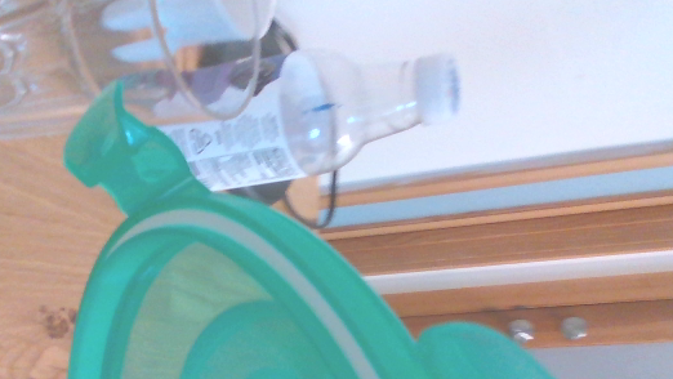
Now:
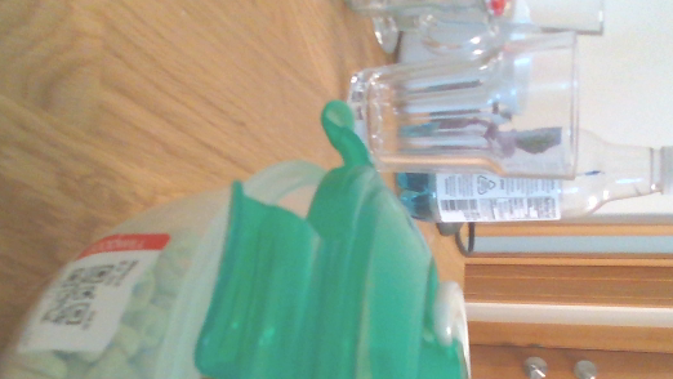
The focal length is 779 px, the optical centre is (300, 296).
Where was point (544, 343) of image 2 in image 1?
[530, 303]
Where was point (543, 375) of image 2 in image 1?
[529, 338]
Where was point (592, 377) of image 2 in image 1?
[582, 334]
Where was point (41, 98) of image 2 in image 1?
out of view
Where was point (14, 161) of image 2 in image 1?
out of view
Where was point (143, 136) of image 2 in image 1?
out of view
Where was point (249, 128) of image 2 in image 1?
out of view
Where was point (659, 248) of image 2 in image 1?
[636, 186]
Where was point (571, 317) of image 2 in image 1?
[552, 273]
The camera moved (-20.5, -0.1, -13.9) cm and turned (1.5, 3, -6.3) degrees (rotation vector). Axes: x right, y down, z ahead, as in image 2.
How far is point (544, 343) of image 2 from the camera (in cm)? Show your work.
Same point in image 1: (530, 303)
Lens distortion: small
With the camera's turn undone = (530, 303) rotated by (-1.5, -3, 6.3) degrees = (483, 346)
Shift in x = 483 - 544 = -61 px
Pixels from centre = 483 - 300 = 183 px
Depth = (focal length * move right - pixels from centre * move ahead) / shift = (779 * (-20.5) - 183 * (-13.9)) / (-61) = (-15969.5 - (-2543.7)) / (-61) = -13425.8 / (-61) = 220.1 cm
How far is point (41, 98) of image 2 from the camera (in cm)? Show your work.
Same point in image 1: out of view, so can't triangulate
Depth ~ 23.7 cm
